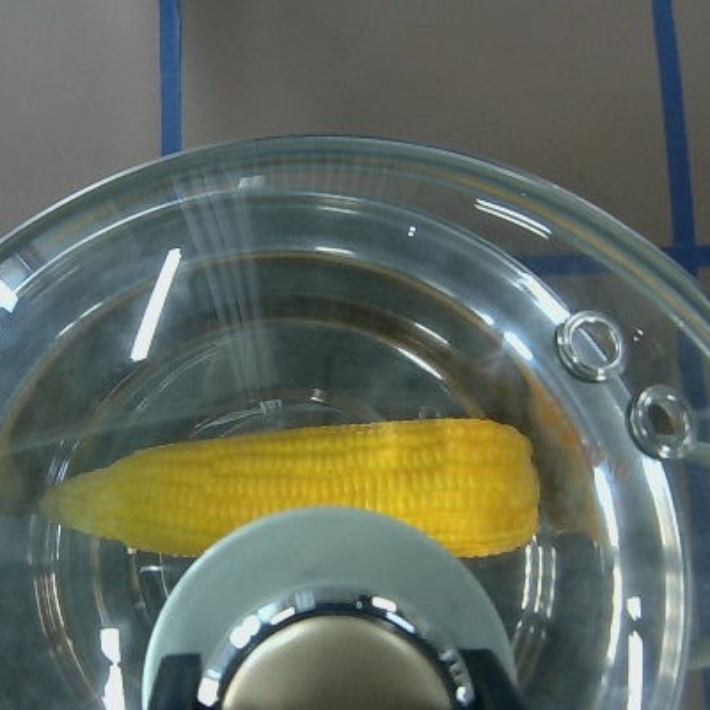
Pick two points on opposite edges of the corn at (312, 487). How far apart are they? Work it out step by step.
Real size ≈ 15.2 cm
Opposite edges: (54, 487), (536, 487)
Size in pixels = 536 − 54 = 482 px
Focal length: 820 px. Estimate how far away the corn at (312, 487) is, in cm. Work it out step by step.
Distance = focal length × real size ÷ size in pixels = 820 × 15.2 ÷ 482 = 25.9 cm
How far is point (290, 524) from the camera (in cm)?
16.2
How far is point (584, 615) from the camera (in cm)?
24.7
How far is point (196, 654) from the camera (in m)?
0.15
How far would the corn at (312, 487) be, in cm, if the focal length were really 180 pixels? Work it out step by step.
Distance = focal length × real size ÷ size in pixels = 180 × 15.2 ÷ 482 = 5.7 cm
